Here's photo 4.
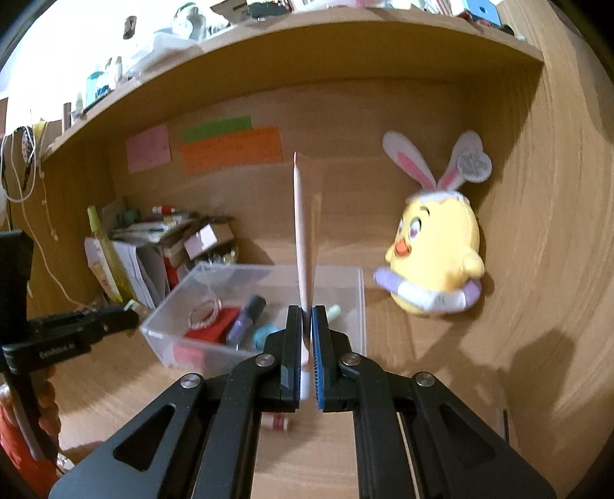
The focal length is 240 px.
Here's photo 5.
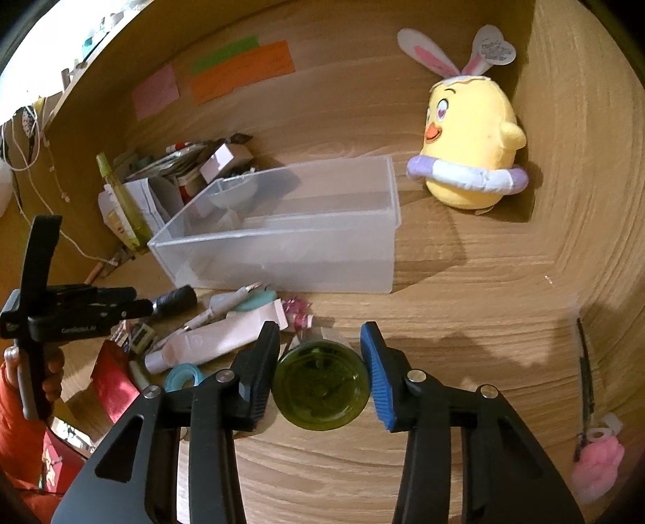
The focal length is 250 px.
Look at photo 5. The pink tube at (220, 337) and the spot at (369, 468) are 0.151m apart.
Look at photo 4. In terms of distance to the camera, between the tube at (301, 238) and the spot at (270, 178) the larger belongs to the spot at (270, 178).
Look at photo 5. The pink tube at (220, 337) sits 0.191m from the camera.
